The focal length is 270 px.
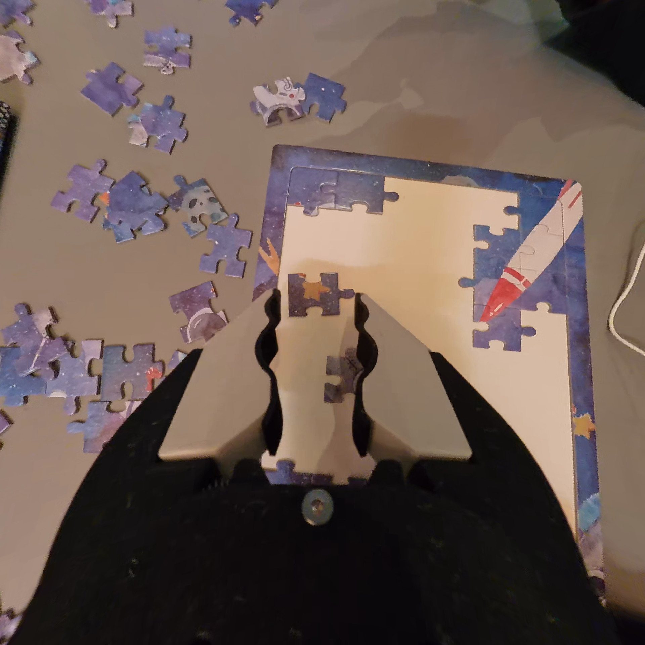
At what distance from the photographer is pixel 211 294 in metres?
0.166

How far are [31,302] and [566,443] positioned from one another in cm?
33.2

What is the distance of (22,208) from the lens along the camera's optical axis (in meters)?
0.168

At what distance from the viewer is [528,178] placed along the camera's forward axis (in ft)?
0.623

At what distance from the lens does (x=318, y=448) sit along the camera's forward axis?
157mm

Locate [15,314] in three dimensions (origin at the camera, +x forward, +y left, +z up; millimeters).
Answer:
(159, 180, 5)

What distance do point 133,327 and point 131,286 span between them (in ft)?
0.083

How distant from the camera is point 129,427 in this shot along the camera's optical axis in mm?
68

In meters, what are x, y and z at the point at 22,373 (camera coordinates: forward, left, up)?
(0.153, 0.170, -0.029)

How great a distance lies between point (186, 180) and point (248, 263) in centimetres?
6.9

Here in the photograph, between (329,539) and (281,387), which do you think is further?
(281,387)

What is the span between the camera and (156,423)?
6.9 centimetres

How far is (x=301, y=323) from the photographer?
167mm

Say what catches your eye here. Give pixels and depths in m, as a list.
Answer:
- tray (419, 164): 0.187 m

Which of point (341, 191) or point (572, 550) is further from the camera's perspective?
point (341, 191)

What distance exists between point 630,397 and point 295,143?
273 millimetres

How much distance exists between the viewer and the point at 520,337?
173 millimetres

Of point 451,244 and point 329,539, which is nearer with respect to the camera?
point 329,539
